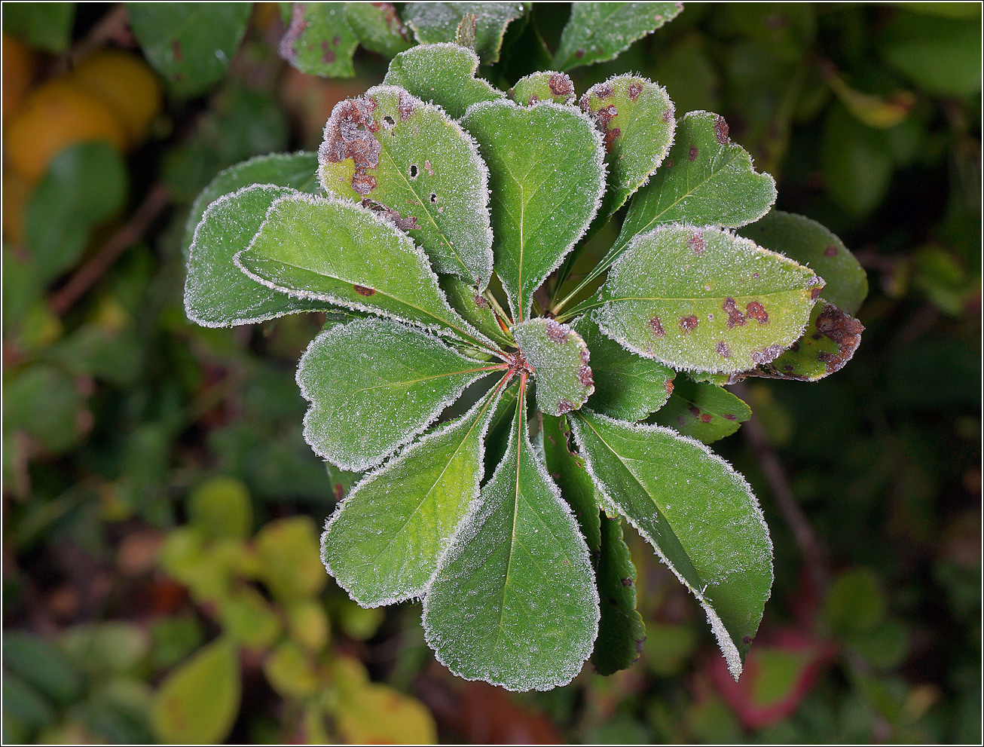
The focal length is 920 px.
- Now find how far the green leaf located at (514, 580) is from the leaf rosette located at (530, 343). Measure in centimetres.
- 3.0 cm
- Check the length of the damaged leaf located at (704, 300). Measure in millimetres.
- 24 mm
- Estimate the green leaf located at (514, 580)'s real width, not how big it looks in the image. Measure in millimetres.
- 20 mm
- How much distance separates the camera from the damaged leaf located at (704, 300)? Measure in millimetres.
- 105 mm
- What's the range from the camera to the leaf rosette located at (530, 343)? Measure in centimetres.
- 10.9 cm
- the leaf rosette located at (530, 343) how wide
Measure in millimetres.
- 92 mm
